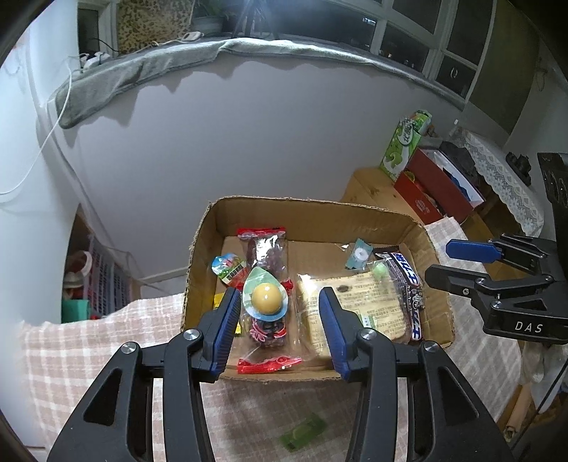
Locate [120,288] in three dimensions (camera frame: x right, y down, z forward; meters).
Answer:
(-0.610, 0.198, 0.652)

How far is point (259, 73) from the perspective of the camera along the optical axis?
1.297ft

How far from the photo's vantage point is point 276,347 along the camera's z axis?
16.8 cm

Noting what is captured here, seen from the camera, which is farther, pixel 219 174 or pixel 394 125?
pixel 394 125

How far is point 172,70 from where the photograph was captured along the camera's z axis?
0.310 metres

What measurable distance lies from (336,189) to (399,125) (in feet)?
1.230

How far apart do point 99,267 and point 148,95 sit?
1.788 feet

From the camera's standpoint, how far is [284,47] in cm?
35.4

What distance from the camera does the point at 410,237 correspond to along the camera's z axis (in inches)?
9.99

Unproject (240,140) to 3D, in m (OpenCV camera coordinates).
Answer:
(-0.104, -0.252, 0.532)

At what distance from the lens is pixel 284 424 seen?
0.151 meters

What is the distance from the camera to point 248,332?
0.576 feet

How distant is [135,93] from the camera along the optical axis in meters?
0.314

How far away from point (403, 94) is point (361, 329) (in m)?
0.807

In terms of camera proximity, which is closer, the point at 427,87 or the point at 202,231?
the point at 202,231

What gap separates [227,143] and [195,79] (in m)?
0.197

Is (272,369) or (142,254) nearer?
(272,369)

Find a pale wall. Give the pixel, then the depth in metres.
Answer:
(227, 141), 0.520 metres
